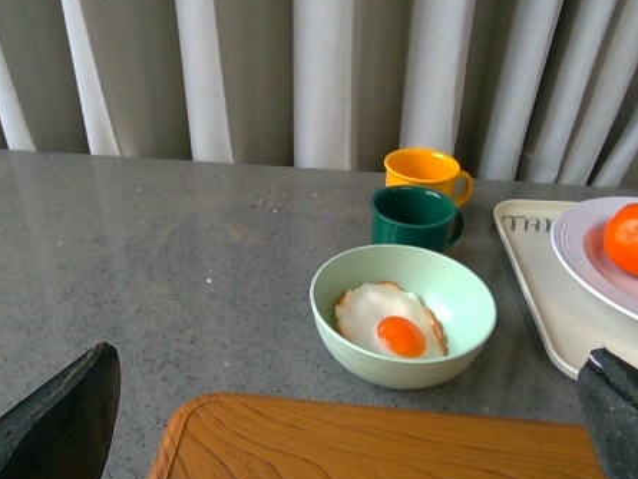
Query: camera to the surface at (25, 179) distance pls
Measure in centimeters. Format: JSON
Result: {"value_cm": 65.9}
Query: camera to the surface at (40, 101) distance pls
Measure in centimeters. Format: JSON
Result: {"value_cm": 69.1}
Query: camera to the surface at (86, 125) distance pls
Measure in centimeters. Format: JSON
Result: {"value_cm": 68.9}
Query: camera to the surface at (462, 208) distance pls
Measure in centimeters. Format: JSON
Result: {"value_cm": 63.2}
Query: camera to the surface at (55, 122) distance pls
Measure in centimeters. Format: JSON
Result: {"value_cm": 71.8}
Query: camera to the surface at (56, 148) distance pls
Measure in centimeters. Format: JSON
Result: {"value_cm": 73.2}
